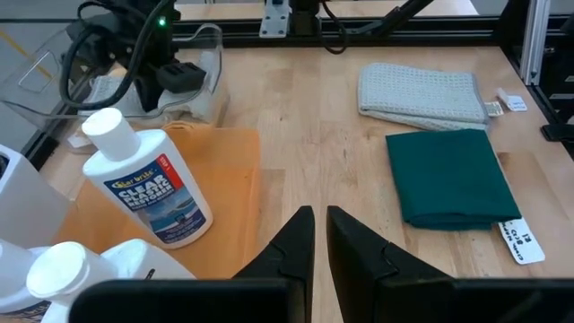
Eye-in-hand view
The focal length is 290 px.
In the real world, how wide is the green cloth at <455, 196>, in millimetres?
about 116mm
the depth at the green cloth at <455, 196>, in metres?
about 0.315m
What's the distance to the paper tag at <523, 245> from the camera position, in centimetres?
about 30.4cm
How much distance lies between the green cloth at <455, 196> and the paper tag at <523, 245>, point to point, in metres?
about 0.085m
